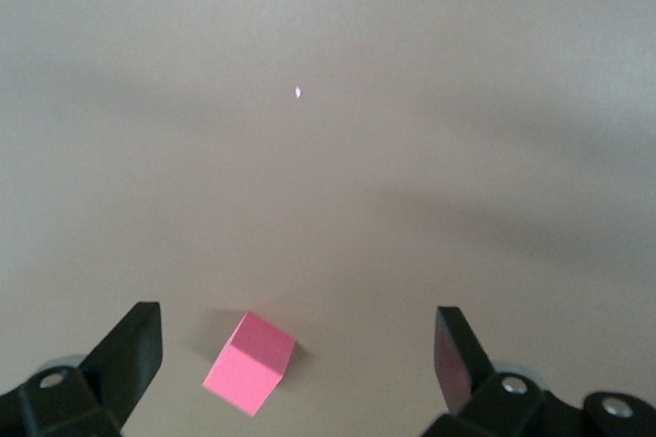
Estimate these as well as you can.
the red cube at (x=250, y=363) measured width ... 2.4 inches
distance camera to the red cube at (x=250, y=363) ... 17.5 inches
